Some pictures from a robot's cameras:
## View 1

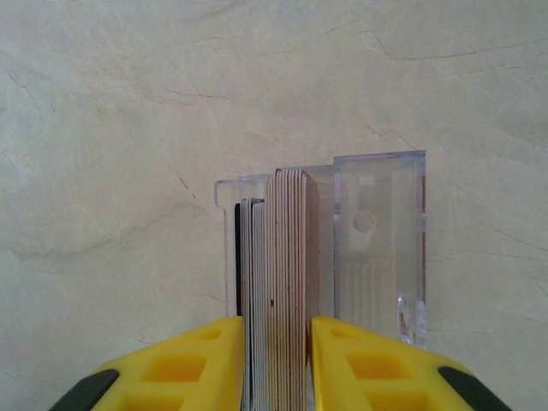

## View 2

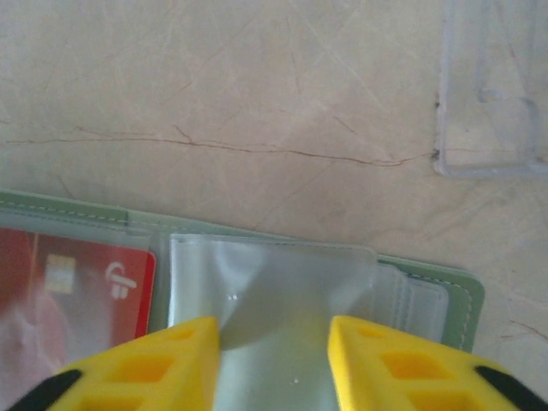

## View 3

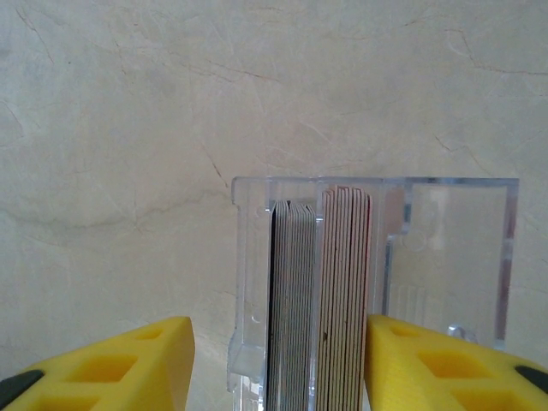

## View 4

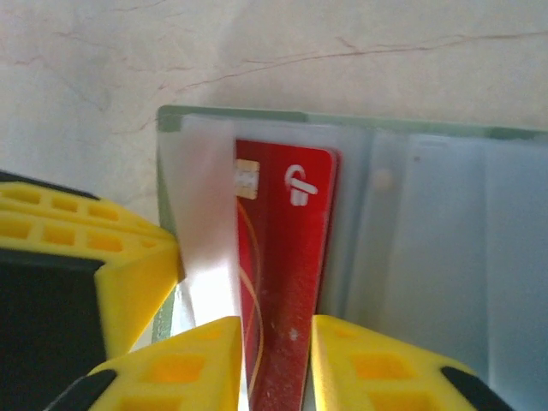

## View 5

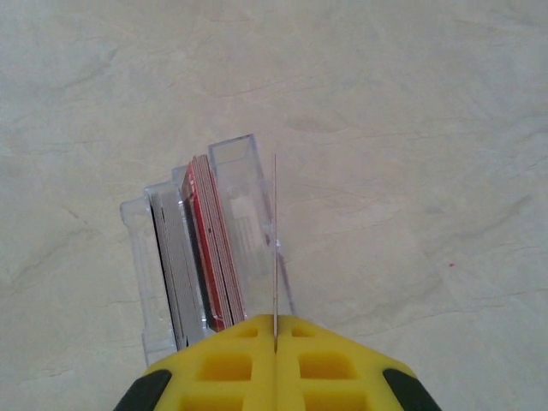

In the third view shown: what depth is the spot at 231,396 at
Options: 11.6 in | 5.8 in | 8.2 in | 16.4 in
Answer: 8.2 in
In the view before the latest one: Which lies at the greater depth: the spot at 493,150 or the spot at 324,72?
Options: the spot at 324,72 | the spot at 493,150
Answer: the spot at 324,72
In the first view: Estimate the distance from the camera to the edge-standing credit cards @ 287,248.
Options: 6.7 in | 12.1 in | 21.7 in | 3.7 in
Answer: 3.7 in
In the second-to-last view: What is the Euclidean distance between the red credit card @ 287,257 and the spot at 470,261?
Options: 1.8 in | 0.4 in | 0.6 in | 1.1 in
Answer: 1.8 in
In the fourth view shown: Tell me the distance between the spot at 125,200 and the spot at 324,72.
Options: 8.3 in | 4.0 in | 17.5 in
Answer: 4.0 in
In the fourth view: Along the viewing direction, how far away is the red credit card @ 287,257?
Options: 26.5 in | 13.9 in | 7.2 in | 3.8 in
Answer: 3.8 in
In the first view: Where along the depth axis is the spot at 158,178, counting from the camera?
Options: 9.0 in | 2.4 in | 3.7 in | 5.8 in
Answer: 9.0 in
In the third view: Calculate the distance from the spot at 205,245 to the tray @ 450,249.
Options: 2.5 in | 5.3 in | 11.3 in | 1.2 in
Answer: 5.3 in
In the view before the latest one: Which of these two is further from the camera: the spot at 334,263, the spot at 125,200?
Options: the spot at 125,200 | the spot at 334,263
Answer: the spot at 125,200
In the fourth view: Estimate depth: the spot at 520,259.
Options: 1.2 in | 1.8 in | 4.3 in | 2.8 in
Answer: 2.8 in
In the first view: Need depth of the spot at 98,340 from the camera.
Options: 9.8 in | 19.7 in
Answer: 9.8 in
